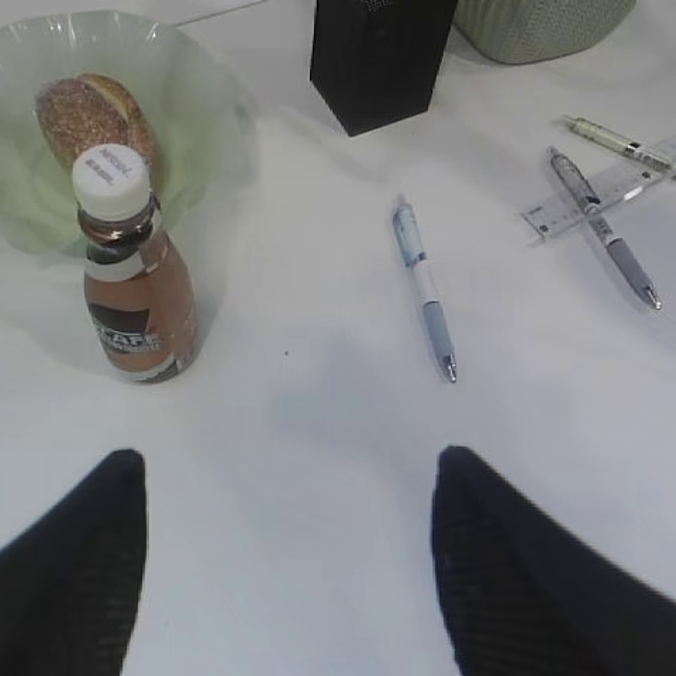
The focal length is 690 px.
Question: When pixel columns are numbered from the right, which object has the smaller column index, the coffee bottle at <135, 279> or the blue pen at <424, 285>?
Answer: the blue pen

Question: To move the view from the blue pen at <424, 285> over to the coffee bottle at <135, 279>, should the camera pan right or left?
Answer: left

